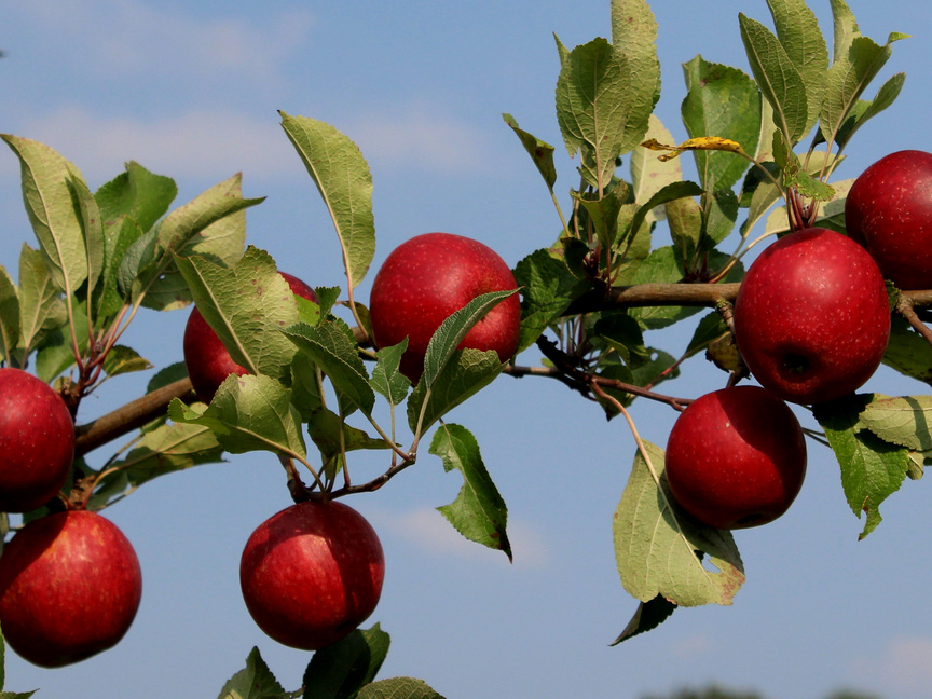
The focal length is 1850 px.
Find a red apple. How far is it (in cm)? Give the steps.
Position in the image: (812, 316)
Opposite edges: (804, 400), (821, 229)
Apparent span = √((821 - 804)² + (400 - 229)²) = 172 px
Physical span ≈ 6.6 cm
Depth = focal length · physical span / apparent span = 1850 · 6.6 / 172 = 71.0 cm
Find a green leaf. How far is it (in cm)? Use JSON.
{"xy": [610, 90], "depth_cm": 75.8}
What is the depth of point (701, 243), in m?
0.817
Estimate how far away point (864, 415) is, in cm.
72.7
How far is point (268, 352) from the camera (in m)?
0.729
